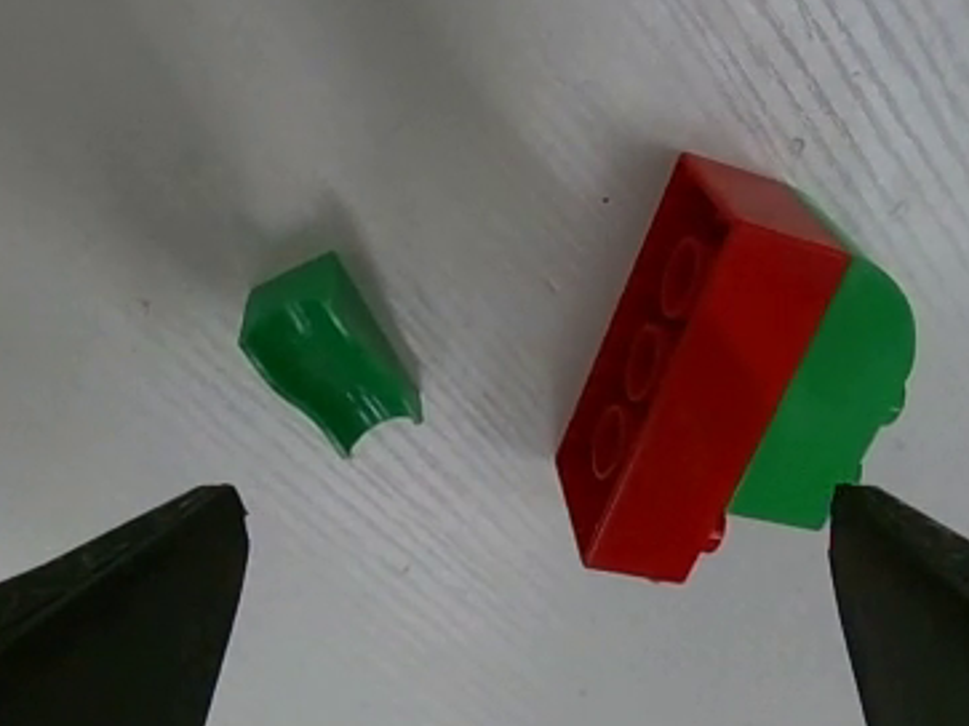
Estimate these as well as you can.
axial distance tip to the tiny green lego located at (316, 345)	0.028 metres
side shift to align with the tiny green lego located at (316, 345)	0.034 metres left
